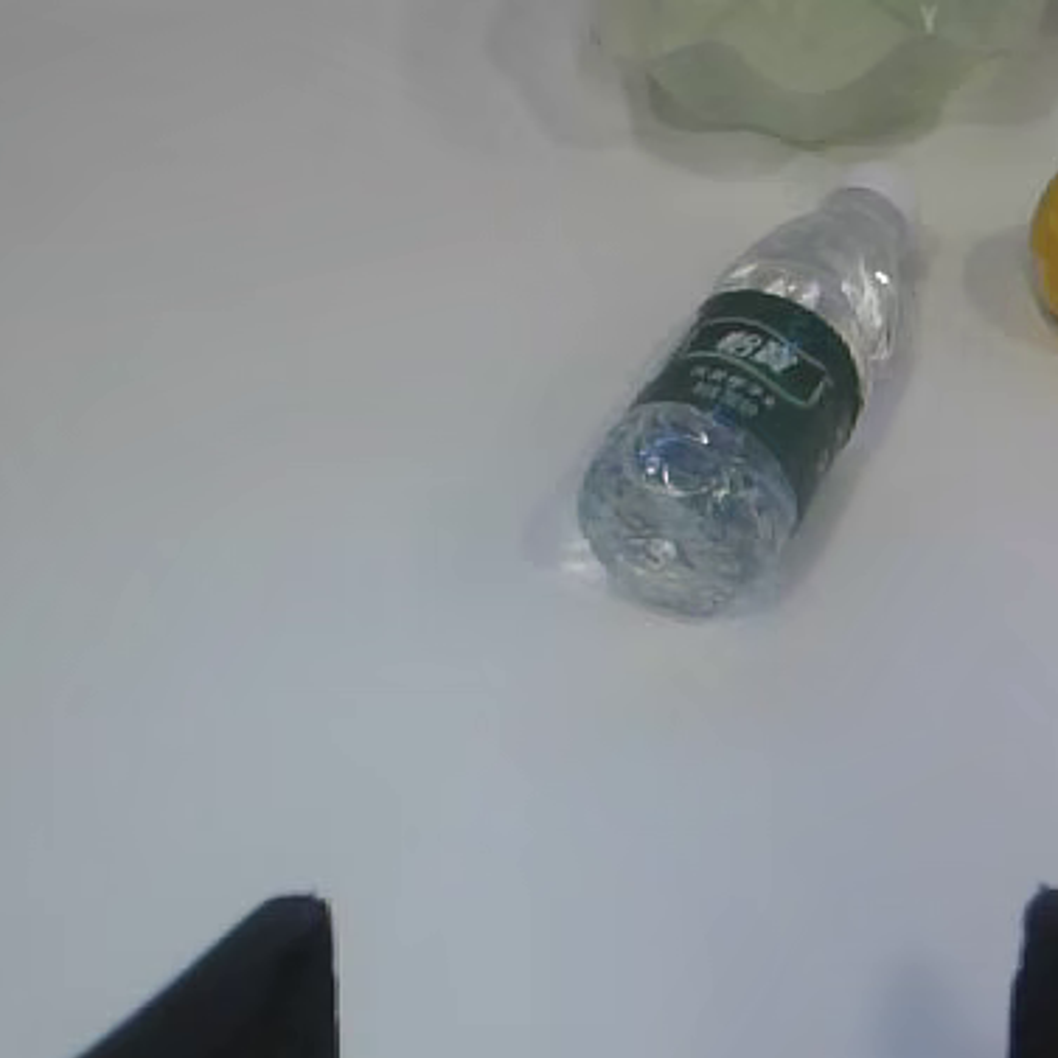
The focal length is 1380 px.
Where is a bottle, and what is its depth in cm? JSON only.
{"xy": [705, 478], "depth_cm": 38.3}
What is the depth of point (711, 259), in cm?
51.7
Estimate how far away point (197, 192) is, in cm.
56.0
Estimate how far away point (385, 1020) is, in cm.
34.9
